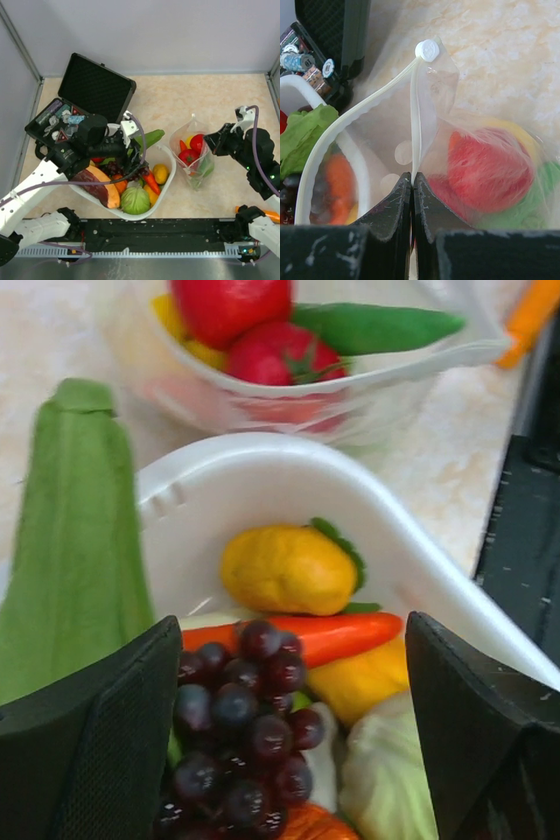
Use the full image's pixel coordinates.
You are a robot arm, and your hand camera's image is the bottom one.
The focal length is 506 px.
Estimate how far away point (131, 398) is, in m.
0.414
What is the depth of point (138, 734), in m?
0.105
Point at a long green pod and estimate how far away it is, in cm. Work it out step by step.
Pixel: (75, 553)
Endpoints: (14, 550), (146, 587)
Size in pixels = sqrt((146 - 14)**2 + (587 - 550)**2) = 137 px
Real size ~ 5.2 cm
Distance = focal length * real size / size in pixels = 506 * 5.2 / 137 = 19.2 cm
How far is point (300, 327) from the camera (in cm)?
30.7
